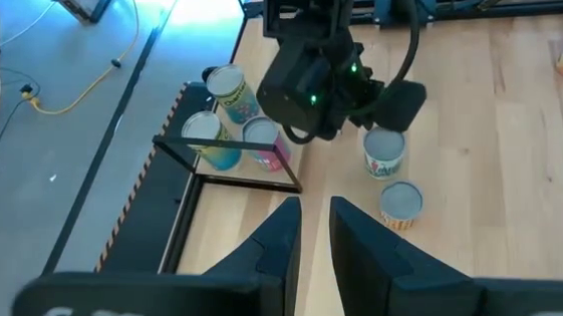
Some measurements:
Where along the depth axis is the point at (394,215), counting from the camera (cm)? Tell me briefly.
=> 48.2 cm from the camera.
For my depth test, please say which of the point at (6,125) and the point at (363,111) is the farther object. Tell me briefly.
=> That's the point at (6,125).
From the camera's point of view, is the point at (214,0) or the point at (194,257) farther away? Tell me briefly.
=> The point at (214,0) lies farther out.
